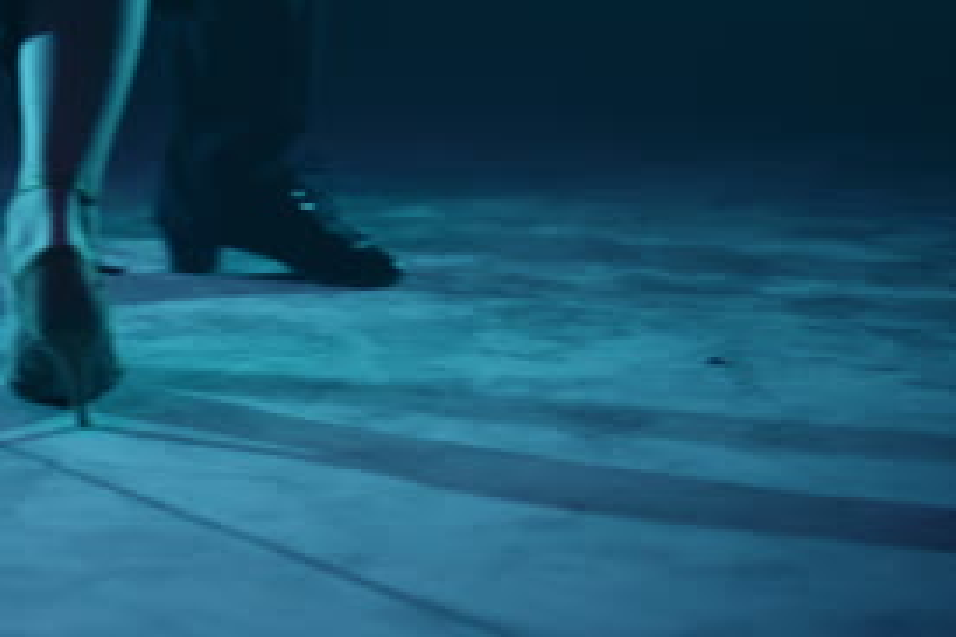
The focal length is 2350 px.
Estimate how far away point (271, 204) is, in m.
2.547
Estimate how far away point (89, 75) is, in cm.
203.1
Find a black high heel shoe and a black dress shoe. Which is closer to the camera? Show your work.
Black high heel shoe: at (61, 330), depth ≈ 189.0 cm
Black dress shoe: at (271, 232), depth ≈ 254.3 cm
Compare the depths: 189.0 < 254.3
Closer: black high heel shoe
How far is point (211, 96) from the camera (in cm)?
262.6
